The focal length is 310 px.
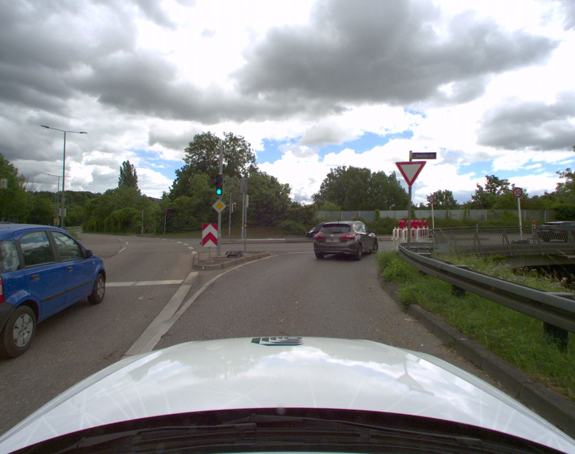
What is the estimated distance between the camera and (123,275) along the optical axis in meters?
8.76

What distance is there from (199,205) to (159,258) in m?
21.5

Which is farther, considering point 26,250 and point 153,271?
point 153,271

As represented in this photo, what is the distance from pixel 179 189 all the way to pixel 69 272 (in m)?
39.3

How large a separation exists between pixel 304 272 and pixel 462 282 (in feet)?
16.6

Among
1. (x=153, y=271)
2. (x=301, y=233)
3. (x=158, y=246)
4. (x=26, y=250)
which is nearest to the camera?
(x=26, y=250)

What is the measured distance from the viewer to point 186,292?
676 cm

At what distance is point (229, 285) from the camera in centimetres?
741

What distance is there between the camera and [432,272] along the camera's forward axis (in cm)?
591

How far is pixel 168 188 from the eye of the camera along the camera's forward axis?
44.5m

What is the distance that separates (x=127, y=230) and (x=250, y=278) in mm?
47939

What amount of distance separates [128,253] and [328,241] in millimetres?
10344

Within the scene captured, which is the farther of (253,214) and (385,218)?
(385,218)

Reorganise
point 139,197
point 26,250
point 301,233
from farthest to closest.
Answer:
point 139,197 → point 301,233 → point 26,250

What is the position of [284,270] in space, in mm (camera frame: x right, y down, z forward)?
(-102, 1322, 9823)

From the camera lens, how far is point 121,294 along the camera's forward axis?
656 centimetres

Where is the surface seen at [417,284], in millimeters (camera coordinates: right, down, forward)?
(2505, 1093, 6237)

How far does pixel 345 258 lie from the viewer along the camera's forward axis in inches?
503

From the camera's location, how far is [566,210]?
3403 cm

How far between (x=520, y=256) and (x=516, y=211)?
21.2 meters

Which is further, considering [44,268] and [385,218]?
[385,218]

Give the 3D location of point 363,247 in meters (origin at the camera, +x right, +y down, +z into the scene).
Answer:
(2.97, 0.77, 12.54)

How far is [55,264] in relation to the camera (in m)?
4.28
